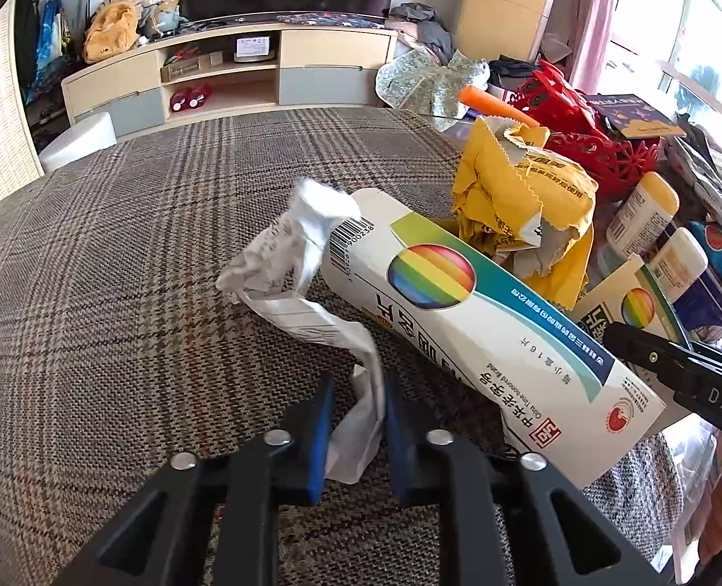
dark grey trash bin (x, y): Dark grey trash bin not found
the white carton at x=484, y=324 camera depth (cm): 9.3
pixel x=348, y=489 to pixel x=544, y=313 dist (cm): 9.8
distance camera to the crumpled paper strip (cm): 10.9
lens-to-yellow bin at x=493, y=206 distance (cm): No yellow bin in view
